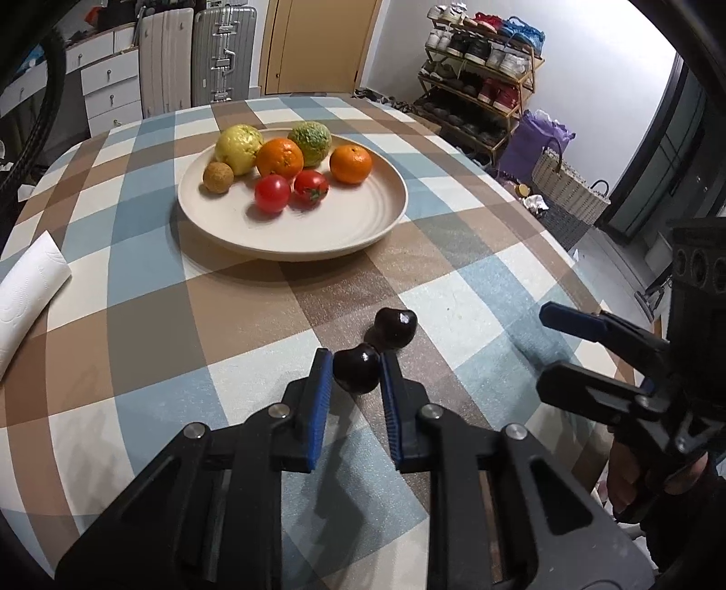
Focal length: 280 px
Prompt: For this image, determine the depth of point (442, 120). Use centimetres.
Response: I'd say 137.6 centimetres.

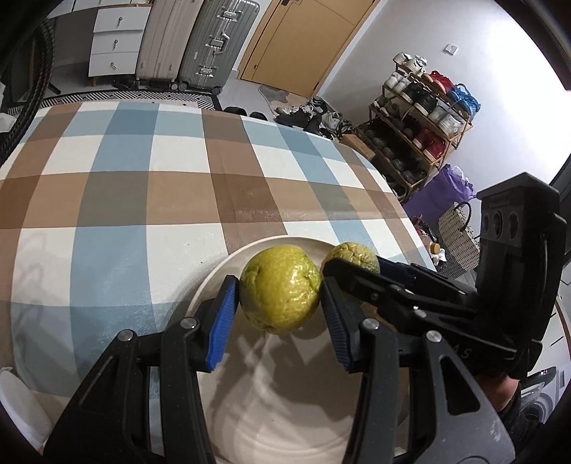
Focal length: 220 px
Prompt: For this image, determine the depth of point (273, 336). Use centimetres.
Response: I'd say 14.3 centimetres.

